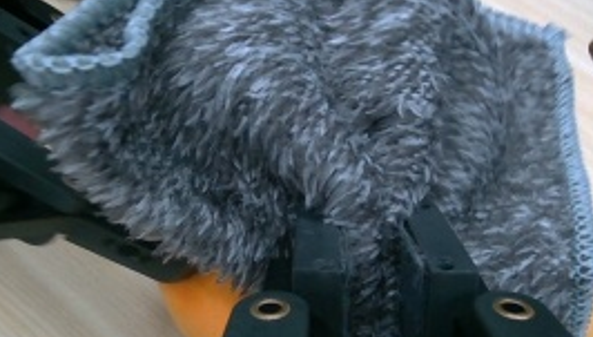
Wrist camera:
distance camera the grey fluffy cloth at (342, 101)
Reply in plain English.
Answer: 0.108 m.
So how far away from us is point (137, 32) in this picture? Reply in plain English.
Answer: It's roughly 0.094 m from the lens.
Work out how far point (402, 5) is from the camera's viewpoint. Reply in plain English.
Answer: Roughly 0.119 m.
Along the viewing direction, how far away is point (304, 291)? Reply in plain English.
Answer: It's about 0.076 m away.
